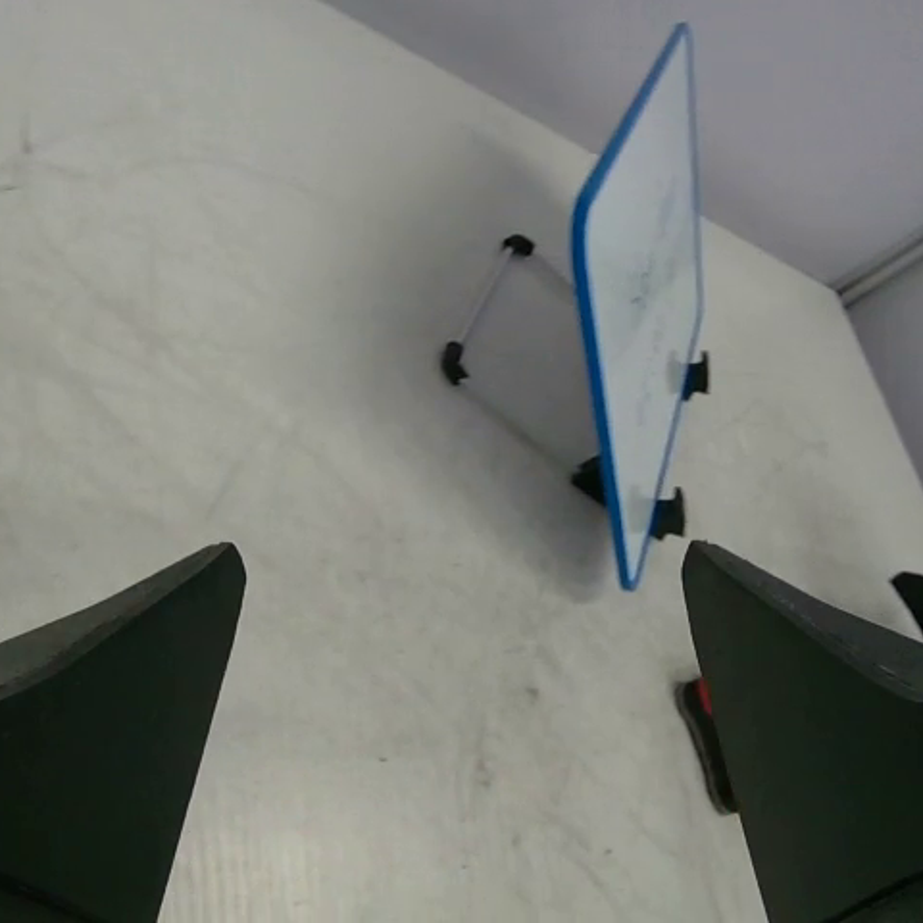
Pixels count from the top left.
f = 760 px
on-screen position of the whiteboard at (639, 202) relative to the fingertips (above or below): above
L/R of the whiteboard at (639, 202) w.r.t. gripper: right
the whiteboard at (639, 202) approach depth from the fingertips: 25 cm
